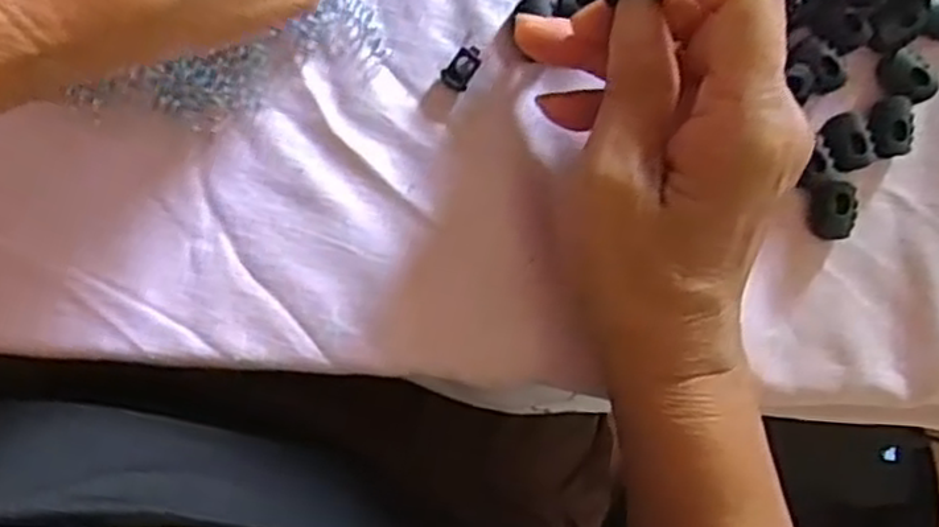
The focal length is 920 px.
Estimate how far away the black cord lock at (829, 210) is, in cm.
34.5
